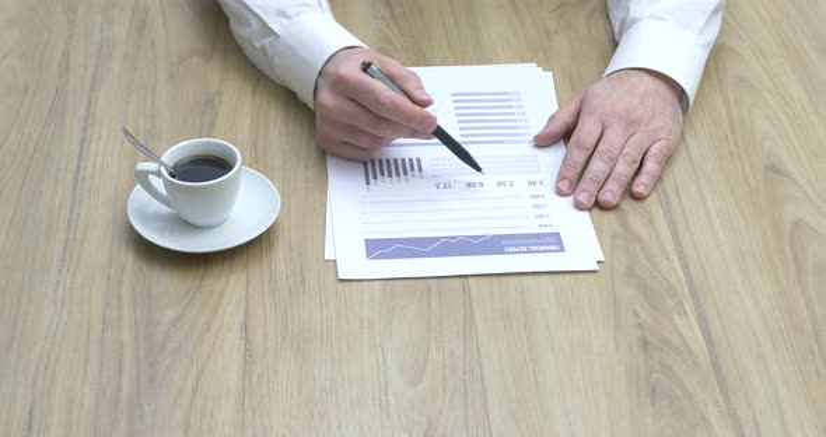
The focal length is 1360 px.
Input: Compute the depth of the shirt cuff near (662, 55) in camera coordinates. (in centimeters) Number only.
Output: 129.2
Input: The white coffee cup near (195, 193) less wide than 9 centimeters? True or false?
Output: True
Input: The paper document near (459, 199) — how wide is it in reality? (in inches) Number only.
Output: 8.7
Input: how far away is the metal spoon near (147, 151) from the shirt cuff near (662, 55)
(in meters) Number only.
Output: 0.499
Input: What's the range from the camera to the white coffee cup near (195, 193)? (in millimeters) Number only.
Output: 1076
